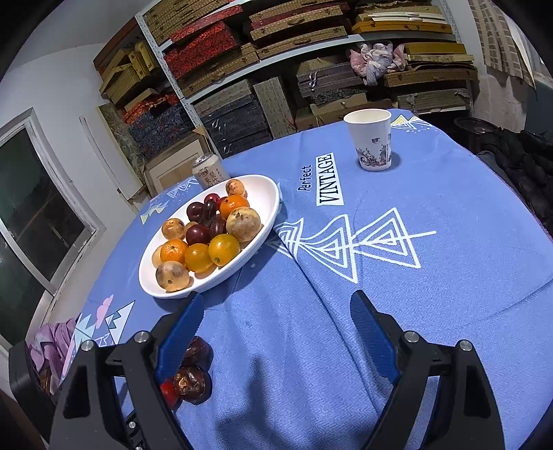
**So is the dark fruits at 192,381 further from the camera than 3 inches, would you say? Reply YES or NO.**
YES

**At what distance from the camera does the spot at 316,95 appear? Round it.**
40 inches

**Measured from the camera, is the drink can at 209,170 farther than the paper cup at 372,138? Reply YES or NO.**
YES

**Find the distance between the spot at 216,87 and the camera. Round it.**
41 inches

